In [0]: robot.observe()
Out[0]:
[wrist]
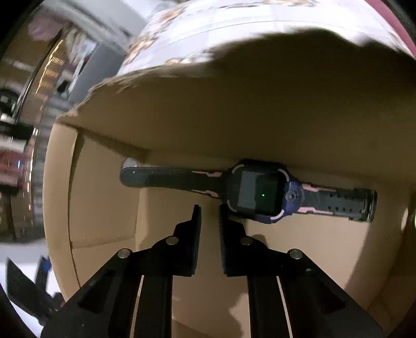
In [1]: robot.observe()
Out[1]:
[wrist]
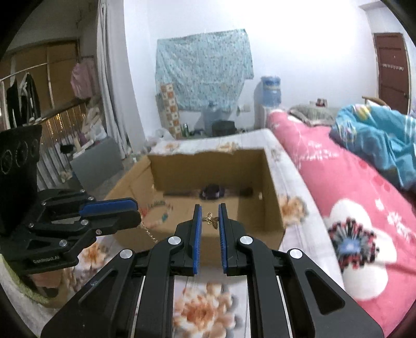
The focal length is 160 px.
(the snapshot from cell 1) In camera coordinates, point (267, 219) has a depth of 264 mm.
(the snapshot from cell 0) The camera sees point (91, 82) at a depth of 870 mm.
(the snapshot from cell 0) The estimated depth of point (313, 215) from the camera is 113 mm.
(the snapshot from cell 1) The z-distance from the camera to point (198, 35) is 1498 mm.
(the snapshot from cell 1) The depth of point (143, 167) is 370 mm.
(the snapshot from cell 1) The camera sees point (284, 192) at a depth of 345 mm.
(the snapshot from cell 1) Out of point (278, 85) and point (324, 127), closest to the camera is point (324, 127).
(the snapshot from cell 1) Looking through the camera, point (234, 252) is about 73 mm away.
